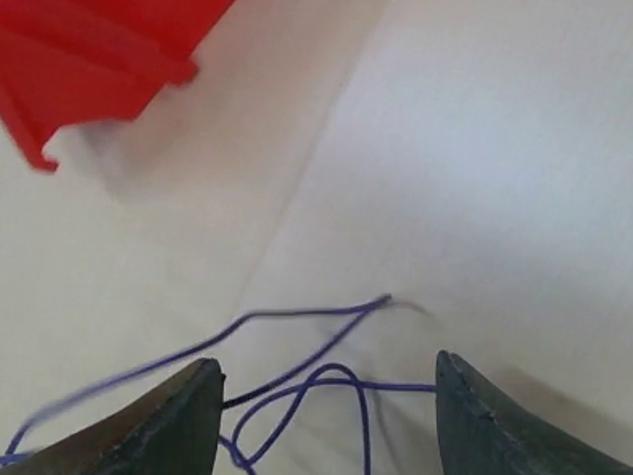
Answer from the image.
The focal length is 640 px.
Estimate the distance that separates the surface at (353, 232) and the surface at (459, 446). In centimeters, please. Round it.
Answer: 9 cm.
How much farther than the surface at (459, 446) is the surface at (97, 400) from the camera in centimeters? Round it.
Answer: 13 cm.
Q: distance between the surface at (459, 379) and the surface at (97, 400) in centimeters? Round it.
Answer: 17 cm.
How far is the surface at (566, 392) from the surface at (295, 156) in centimeters? Round it.
Answer: 11 cm.
How far does the surface at (353, 232) lie from the point of view of this shot in centimeters? Round it.
Answer: 19 cm.
